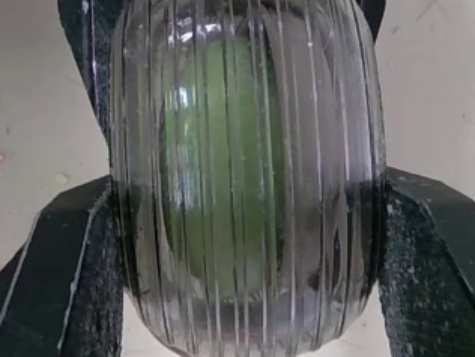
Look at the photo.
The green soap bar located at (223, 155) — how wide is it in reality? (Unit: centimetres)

1.8

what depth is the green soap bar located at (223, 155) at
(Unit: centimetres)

8.5

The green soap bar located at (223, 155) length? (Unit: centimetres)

3.8

